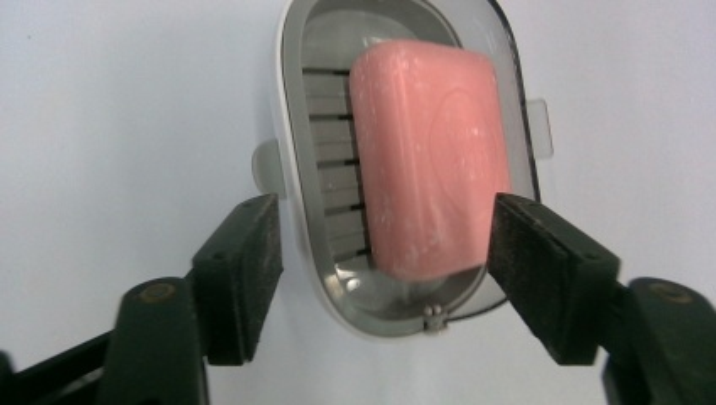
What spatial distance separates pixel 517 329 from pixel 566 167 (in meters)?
0.08

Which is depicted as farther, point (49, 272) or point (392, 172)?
point (49, 272)

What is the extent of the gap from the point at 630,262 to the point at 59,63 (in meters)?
0.29

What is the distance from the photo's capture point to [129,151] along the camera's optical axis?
0.17 metres

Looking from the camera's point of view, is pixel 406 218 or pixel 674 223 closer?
pixel 406 218

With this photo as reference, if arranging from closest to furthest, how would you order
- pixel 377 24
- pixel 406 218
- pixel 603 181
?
pixel 406 218, pixel 377 24, pixel 603 181

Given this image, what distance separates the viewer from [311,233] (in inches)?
4.98

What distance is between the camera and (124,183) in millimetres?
168

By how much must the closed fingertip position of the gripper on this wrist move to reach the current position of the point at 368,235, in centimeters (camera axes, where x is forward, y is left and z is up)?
(3.8, 0.4, -0.7)

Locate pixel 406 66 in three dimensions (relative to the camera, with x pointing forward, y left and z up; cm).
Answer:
(14.0, -1.9, 5.2)

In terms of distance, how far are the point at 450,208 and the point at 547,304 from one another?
0.231 feet

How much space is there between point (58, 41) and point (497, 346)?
251 mm

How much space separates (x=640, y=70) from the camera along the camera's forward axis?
18.7cm

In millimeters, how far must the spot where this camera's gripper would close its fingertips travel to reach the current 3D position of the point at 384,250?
35

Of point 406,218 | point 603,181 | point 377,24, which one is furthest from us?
point 603,181

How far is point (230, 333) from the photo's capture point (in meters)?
0.07

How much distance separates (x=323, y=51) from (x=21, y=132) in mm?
142

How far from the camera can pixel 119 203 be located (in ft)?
0.55

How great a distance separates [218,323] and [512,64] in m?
0.17

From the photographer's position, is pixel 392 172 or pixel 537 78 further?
pixel 537 78

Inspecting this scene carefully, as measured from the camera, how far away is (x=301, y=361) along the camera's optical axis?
17.2 centimetres

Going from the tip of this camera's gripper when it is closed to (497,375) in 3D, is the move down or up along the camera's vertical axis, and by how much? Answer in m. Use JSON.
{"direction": "down", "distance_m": 0.078}

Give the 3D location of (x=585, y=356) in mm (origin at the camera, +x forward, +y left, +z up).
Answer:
(71, -44, -30)

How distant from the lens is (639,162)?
184 mm

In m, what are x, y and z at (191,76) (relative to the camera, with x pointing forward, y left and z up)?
(0.171, 0.077, 0.059)

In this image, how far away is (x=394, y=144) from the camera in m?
0.14

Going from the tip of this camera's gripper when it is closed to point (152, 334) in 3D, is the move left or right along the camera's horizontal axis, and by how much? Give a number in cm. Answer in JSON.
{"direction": "left", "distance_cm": 3.9}
